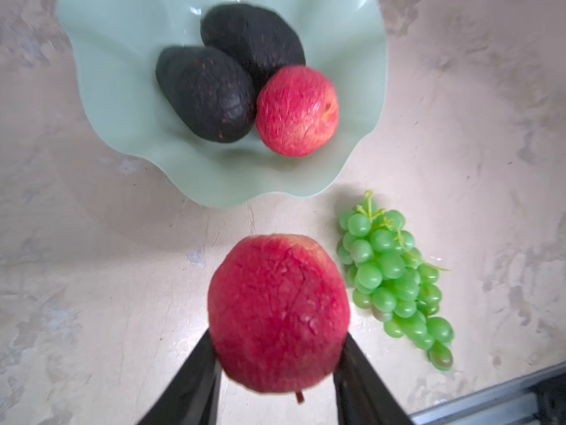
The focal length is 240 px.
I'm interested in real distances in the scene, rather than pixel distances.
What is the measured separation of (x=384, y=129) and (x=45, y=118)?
305 mm

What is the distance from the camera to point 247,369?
70 millimetres

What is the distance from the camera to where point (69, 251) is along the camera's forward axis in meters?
0.182

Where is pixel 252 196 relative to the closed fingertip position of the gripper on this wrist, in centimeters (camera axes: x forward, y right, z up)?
(6.0, -1.7, 5.9)

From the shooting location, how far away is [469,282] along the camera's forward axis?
27.6cm

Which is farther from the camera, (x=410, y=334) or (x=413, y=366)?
(x=413, y=366)

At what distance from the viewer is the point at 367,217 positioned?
0.200 metres

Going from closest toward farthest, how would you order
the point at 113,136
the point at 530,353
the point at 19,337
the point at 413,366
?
the point at 113,136 → the point at 19,337 → the point at 413,366 → the point at 530,353

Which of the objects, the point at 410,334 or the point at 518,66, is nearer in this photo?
the point at 410,334

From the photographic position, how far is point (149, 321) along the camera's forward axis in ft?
0.638

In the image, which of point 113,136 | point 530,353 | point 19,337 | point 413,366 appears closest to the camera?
point 113,136

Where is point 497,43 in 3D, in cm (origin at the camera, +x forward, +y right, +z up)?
(30.2, 27.2, 19.9)

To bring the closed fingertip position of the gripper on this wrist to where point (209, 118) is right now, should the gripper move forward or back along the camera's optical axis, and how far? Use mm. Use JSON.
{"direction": "forward", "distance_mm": 63}

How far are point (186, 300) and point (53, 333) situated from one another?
9.6 cm

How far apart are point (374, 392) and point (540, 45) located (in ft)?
1.577

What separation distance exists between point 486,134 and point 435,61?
103mm

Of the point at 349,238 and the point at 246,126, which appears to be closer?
the point at 246,126

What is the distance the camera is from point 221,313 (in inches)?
2.99

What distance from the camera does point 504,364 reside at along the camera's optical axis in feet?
0.930

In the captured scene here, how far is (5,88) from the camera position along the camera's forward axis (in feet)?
0.572

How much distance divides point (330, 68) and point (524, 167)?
284mm

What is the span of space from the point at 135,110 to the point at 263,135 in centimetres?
8.8

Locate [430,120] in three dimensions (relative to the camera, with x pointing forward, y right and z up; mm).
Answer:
(271, 167, 98)

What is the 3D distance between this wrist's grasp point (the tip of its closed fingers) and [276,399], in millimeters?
164

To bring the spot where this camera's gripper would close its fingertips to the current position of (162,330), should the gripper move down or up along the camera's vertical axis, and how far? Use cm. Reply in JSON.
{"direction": "down", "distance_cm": 4.2}

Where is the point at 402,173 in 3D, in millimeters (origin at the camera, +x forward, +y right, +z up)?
(259, 129, 40)

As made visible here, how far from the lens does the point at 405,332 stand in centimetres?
21.1
